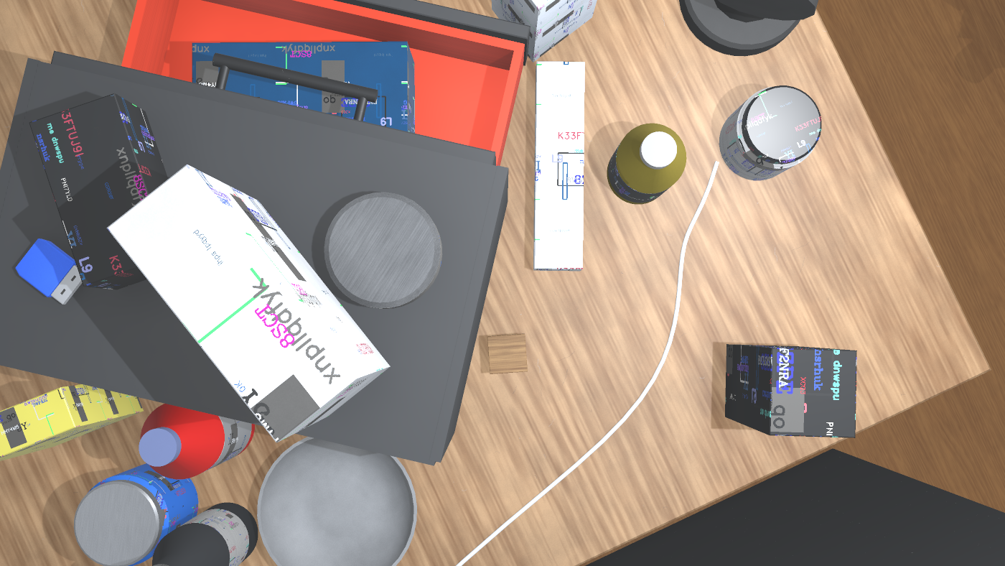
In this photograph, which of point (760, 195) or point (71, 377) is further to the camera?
point (760, 195)

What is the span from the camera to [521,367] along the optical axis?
108.0 cm

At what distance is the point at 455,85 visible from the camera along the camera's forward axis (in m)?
1.114

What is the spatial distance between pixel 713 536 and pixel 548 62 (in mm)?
946

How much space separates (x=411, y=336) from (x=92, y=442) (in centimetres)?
42.1

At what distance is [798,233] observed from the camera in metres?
1.119

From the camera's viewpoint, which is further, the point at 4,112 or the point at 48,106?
the point at 4,112

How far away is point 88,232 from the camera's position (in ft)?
2.638

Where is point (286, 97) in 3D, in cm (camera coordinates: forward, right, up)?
(102.5, -19.2, 16.5)

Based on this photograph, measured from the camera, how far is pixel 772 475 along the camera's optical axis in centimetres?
196.8

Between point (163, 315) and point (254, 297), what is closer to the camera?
point (254, 297)

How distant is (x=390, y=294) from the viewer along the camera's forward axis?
2.750 feet

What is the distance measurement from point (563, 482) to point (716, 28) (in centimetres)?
45.6

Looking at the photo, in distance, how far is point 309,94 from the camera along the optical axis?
1025 millimetres

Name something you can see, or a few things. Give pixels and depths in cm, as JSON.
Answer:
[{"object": "box", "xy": [61, 417], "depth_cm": 93.6}]

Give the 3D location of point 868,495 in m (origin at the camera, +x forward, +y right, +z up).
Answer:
(1.602, 0.507, -0.294)

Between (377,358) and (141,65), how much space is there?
412 millimetres

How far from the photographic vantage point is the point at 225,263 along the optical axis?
2.216 feet
